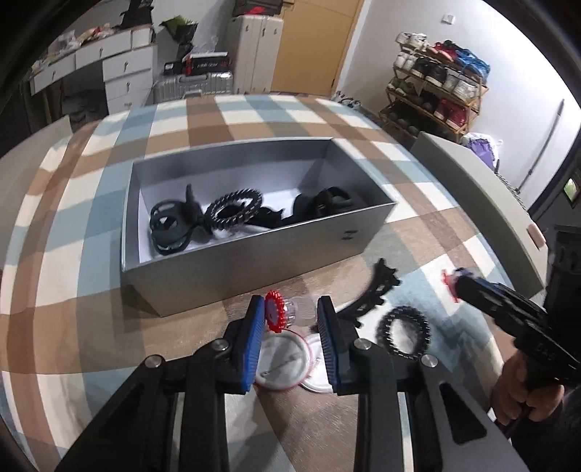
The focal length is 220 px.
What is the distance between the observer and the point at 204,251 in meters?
0.10

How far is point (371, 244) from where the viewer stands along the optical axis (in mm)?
210

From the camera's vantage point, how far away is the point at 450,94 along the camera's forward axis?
0.82 metres

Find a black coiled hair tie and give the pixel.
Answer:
[403,329]

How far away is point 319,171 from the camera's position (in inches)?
8.77

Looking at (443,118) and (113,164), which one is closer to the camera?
(113,164)

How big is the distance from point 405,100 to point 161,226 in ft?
5.40

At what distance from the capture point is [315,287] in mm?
171

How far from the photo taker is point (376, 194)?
0.550 ft

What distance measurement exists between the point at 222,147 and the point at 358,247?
13.9 centimetres

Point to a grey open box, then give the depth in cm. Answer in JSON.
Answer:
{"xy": [254, 251], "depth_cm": 11.8}

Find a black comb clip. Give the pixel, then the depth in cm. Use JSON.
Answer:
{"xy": [370, 294], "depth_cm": 16.4}

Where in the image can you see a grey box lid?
(483,196)

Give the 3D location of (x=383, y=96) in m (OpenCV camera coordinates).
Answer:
(0.823, -1.360, 1.531)

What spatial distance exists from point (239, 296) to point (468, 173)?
1.498 feet

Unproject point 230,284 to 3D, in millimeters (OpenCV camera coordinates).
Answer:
(-38, 23, 136)

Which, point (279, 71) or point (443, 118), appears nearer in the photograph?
point (443, 118)

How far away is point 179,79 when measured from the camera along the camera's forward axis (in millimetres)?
830

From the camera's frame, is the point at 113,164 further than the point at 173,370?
Yes

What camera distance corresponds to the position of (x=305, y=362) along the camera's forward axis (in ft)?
0.41

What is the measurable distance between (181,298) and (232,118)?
32.5 cm
